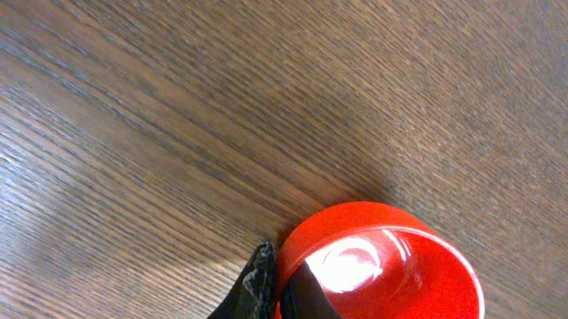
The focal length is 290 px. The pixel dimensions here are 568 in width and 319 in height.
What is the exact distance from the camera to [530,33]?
4.87 inches

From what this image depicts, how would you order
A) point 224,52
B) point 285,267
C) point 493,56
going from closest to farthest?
point 285,267 → point 224,52 → point 493,56

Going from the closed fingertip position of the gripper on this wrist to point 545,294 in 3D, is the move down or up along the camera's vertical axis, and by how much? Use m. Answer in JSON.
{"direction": "down", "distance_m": 0.028}

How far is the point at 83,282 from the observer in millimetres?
94

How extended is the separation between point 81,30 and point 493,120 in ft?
0.523

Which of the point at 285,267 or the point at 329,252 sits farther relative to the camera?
the point at 329,252

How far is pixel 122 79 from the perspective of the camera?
0.094m

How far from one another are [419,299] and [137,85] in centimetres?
12.6

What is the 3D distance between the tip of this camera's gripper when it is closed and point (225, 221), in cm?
2.4

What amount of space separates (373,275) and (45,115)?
0.409ft

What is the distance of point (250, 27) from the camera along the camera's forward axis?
0.331 feet

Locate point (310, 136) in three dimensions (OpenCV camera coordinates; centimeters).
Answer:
(1.0, -0.9, 10.7)

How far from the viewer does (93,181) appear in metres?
0.094

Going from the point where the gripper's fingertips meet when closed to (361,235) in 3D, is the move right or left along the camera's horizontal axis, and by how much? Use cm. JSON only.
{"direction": "right", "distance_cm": 2.9}

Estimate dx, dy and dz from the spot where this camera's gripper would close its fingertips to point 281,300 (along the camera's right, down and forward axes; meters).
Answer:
(0.000, 0.002, -0.022)

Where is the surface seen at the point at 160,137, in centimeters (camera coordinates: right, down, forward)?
(-4.2, -0.8, 9.7)

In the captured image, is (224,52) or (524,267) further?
(524,267)

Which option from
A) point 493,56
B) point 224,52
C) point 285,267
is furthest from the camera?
point 493,56

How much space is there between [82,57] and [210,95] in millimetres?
41

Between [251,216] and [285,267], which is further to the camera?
[251,216]

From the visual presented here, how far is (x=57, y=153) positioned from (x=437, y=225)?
0.142 metres

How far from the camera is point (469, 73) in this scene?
0.390ft

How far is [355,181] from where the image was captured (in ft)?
0.364

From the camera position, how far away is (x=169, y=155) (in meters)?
0.098

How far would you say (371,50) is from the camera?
0.361 ft

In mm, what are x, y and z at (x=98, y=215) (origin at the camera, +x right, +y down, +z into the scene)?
(-61, 18, 94)

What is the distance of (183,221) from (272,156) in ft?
0.126
